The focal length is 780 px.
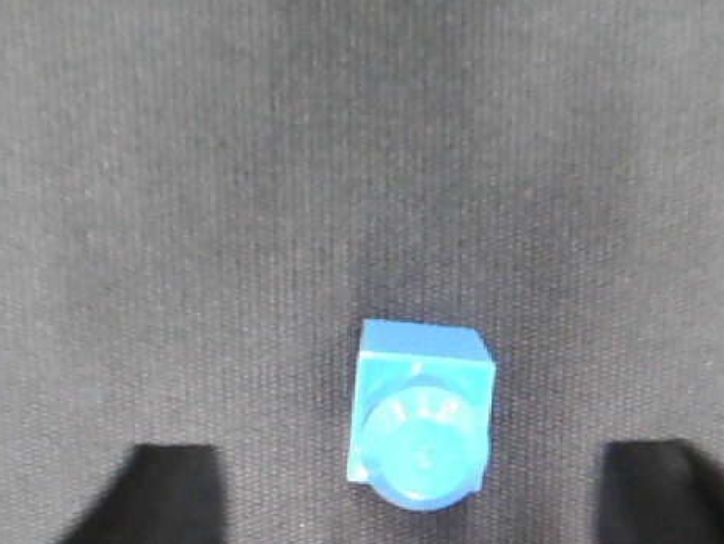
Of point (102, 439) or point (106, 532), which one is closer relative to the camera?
point (106, 532)

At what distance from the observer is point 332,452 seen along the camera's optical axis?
0.210 meters

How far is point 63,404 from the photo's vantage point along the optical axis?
0.211m

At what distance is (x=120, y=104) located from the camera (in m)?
0.197

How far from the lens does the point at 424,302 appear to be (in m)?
0.203

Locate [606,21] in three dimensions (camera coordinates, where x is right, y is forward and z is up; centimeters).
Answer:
(6.0, 19.0, 6.2)

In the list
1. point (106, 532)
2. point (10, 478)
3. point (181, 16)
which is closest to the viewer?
point (106, 532)

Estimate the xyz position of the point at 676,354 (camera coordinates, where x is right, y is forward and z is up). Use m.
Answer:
(0.084, 0.202, -0.022)

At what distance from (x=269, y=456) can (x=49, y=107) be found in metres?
0.105

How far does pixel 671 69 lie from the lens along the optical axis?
0.191 metres

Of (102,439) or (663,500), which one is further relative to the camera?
(102,439)

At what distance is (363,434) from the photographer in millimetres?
155

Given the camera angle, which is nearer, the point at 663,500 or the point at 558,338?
the point at 663,500

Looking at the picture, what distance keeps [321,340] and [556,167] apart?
7.6cm

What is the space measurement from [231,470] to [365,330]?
0.051 m

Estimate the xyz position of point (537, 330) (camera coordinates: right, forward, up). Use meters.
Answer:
(0.047, 0.203, -0.016)

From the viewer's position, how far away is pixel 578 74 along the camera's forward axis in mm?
192

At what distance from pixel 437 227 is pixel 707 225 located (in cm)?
7.0

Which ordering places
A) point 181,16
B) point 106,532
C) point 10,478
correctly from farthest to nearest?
1. point 10,478
2. point 181,16
3. point 106,532

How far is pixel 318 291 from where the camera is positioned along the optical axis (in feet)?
0.667

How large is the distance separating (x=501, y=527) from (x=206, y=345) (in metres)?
0.095

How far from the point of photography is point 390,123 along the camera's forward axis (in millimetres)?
195

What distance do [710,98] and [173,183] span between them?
13.6 centimetres
